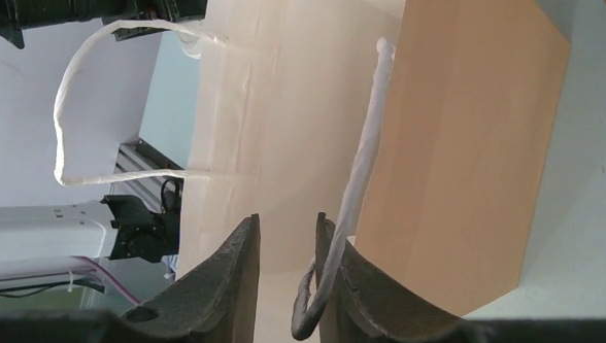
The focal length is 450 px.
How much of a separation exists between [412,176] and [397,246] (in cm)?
3.3

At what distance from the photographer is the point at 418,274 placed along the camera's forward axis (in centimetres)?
22.9

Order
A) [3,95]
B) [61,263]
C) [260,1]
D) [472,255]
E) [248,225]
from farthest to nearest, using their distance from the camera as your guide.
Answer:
1. [61,263]
2. [3,95]
3. [472,255]
4. [260,1]
5. [248,225]

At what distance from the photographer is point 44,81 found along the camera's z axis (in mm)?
755

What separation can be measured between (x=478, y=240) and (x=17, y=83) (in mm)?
763

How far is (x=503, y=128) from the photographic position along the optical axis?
0.933 ft

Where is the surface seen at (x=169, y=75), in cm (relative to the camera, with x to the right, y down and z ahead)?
(-23.7, -17.0, 78.0)

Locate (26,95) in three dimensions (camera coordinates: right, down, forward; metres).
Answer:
(-0.474, -0.131, 0.743)

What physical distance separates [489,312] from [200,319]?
1.286 feet

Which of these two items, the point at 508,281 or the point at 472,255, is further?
the point at 508,281

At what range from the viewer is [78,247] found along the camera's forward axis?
0.551m

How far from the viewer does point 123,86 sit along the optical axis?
2.798 ft

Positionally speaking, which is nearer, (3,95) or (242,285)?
(242,285)

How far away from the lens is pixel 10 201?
788 millimetres

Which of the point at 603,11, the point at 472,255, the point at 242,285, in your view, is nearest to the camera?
the point at 242,285

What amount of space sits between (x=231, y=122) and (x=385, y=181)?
11.3 cm

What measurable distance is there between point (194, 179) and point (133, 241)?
375mm

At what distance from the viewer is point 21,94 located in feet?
2.420

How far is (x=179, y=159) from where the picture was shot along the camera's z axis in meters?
0.747

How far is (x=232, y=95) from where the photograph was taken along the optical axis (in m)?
0.259

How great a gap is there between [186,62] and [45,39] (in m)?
0.240

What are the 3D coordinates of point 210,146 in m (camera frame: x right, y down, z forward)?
(-0.055, -0.015, 0.262)

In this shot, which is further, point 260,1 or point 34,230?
point 34,230
